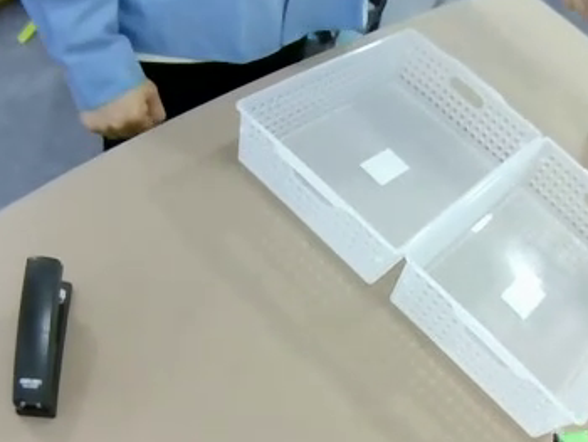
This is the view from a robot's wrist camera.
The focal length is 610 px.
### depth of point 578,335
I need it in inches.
Approx. 23.5 in

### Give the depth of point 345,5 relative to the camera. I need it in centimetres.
Approx. 80.4 cm

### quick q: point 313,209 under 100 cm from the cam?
Yes

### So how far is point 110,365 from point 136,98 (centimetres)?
Approx. 31.6 cm

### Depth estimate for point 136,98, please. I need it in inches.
Approx. 26.0 in

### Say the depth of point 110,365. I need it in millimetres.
Approx. 471 mm

